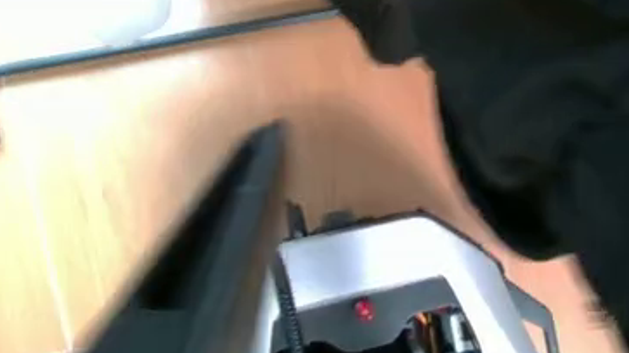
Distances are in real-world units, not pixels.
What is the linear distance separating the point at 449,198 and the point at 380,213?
147 millimetres

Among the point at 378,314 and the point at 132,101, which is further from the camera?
the point at 132,101

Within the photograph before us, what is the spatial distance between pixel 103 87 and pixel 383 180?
550 millimetres

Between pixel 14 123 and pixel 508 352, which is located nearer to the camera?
pixel 508 352

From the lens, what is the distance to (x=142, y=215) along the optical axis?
1.108 meters

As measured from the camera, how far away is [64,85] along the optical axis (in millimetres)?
1095

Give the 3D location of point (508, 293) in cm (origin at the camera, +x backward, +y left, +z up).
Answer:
(-86.9, -31.2, -18.8)

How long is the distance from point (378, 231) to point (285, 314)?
0.607 feet

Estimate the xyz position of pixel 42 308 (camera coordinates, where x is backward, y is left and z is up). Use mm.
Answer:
(-1104, 480, -238)

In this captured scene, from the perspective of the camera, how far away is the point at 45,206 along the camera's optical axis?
110.1 cm

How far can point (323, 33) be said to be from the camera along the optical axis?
111.1cm

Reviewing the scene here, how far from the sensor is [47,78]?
1.092 meters

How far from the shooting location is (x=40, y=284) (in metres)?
1.103

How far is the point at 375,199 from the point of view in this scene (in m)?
1.124

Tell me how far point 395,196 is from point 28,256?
0.679 m

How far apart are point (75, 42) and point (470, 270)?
80.2 centimetres

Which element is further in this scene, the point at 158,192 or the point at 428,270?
the point at 158,192

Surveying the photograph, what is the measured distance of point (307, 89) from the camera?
111.3 cm

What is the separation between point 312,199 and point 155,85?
1.189ft

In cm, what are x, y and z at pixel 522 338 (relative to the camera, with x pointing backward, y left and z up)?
(-86.0, -33.1, -25.8)

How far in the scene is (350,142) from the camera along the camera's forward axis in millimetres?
1120
